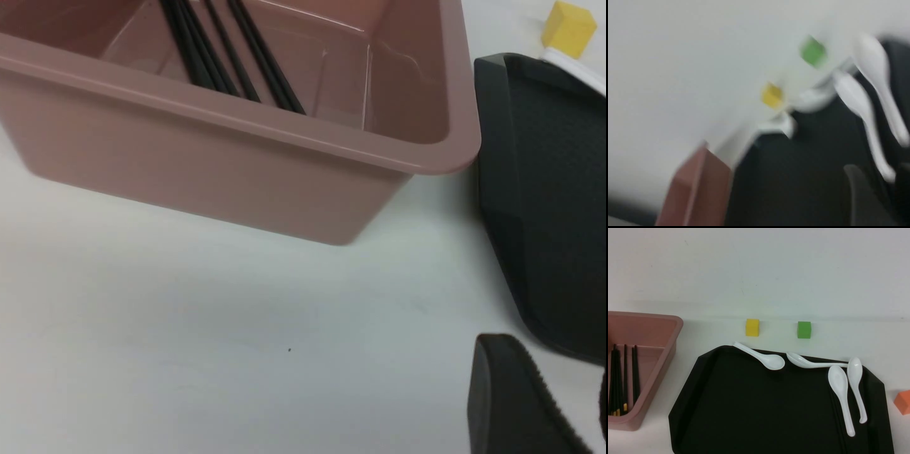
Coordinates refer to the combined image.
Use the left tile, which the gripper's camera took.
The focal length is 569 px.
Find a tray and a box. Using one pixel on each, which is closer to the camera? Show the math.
Tray: pixel (599, 220), depth ≈ 36.2 cm
Box: pixel (220, 158), depth ≈ 23.5 cm
Compare the depths: 23.5 < 36.2
Answer: box
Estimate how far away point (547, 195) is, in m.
0.366
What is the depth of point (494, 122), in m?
0.375
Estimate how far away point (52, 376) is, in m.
0.209
